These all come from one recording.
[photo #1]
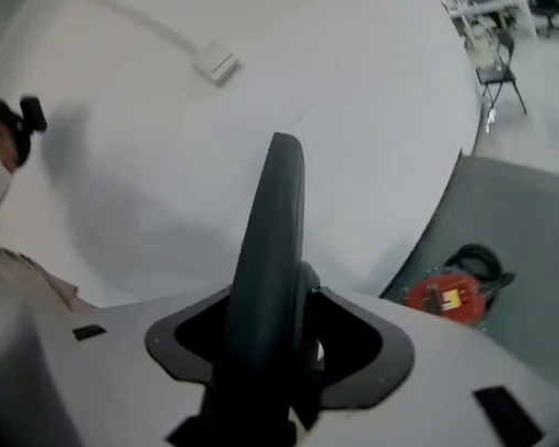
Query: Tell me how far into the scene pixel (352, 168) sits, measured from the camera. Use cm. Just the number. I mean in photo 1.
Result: 52.8
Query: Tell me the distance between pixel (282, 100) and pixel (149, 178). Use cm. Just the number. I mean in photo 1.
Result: 41.9
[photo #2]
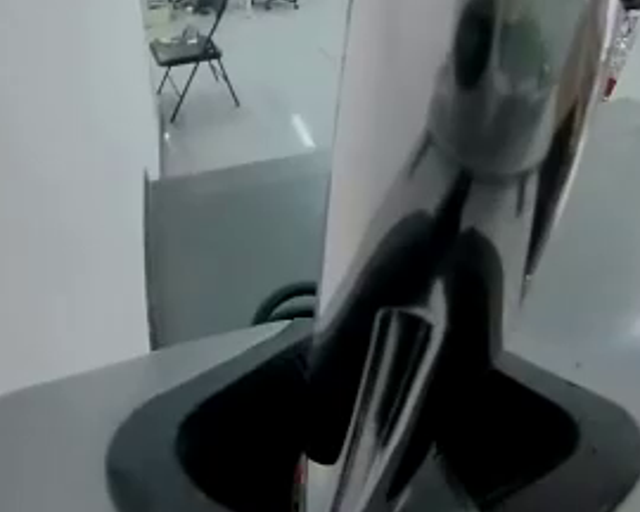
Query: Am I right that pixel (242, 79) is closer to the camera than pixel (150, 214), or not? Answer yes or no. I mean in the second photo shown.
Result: No.
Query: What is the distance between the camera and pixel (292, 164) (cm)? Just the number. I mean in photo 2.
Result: 157.6
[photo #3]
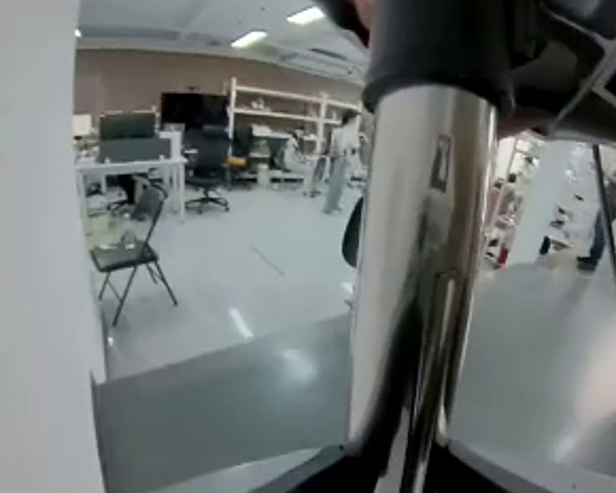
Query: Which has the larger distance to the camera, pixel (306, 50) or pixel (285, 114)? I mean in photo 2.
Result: pixel (306, 50)
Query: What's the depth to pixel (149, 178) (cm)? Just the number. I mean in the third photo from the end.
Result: 36.3
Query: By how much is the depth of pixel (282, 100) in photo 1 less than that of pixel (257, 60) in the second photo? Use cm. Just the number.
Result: 233.7
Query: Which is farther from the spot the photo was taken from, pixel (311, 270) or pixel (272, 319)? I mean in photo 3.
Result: pixel (311, 270)
